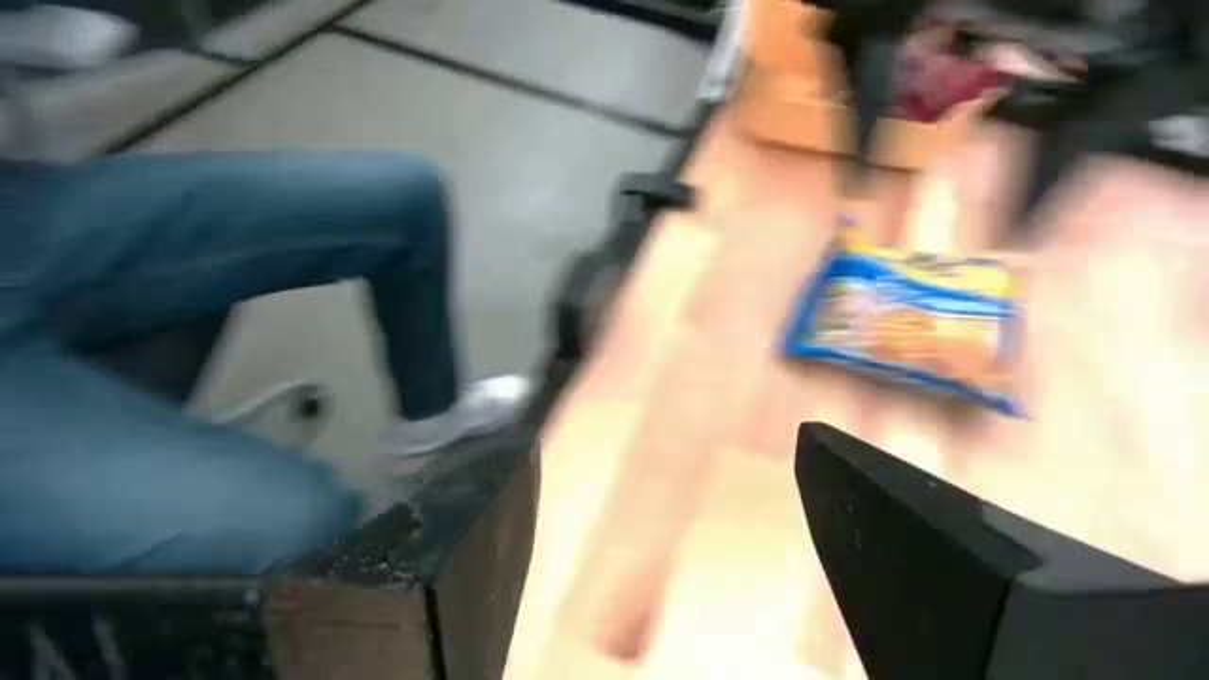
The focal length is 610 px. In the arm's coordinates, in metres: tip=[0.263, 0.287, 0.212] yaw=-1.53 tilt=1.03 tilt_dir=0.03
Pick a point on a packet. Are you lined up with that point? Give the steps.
Packet: pixel (909, 318)
Where the gripper would land, going straight down: (624, 676)
Offset right in the picture ≈ 0.177 m
Offset up in the picture ≈ 0.191 m
Picture right, in the arm's axes = (cos(yaw), sin(yaw)) = (cos(-1.53), sin(-1.53)) = (0.041, -0.999)
Picture up, in the arm's axes = (-sin(yaw), cos(yaw)) = (0.999, 0.041)
Move = offset right · picture right + offset up · picture up = 0.177 · (0.041, -0.999) + 0.191 · (0.999, 0.041) = (0.198, -0.169) m
Target = tip + move = (0.263, 0.287) + (0.198, -0.169) = (0.461, 0.118) m
Distance to move = √(0.198² + (-0.169)²) = 0.260 m
Lined up (within 0.02 m)? 0.260 ≥ 0.02, so no
